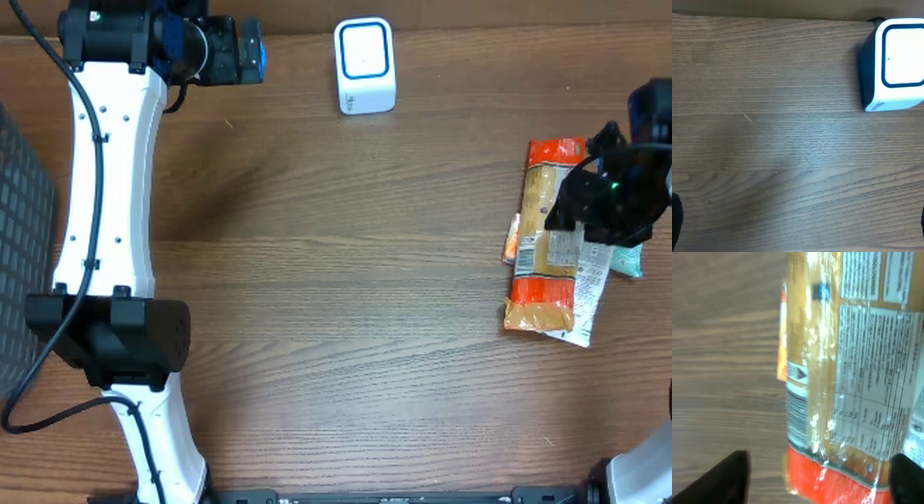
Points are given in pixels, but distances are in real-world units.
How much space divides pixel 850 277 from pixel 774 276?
0.289 feet

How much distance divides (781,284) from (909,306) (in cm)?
10.8

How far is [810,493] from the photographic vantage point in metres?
0.183

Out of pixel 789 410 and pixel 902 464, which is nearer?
pixel 902 464

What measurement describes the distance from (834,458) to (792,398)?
0.152ft

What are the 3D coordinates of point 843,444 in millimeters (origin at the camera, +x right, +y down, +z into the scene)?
(28, 40, 153)

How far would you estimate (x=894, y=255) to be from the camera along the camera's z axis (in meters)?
0.105

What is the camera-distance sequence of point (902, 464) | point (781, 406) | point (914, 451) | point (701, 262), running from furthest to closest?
point (781, 406) → point (701, 262) → point (914, 451) → point (902, 464)

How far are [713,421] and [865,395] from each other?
197mm

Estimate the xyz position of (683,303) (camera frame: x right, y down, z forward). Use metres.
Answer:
(-0.099, -0.065, 0.230)

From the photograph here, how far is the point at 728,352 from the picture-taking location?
0.774 ft

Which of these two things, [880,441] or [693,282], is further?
[693,282]

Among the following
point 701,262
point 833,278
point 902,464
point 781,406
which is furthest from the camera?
point 781,406

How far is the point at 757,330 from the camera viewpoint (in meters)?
0.215

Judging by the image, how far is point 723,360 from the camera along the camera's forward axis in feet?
0.795

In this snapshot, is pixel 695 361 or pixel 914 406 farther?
pixel 695 361

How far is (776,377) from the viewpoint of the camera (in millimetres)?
229

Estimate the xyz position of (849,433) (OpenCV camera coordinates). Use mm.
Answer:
(30, 33, 149)

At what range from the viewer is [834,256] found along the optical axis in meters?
0.119

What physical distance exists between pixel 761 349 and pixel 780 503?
18.7cm

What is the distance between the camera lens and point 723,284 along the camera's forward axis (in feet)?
0.684

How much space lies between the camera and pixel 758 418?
0.845 feet

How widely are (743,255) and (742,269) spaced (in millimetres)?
10
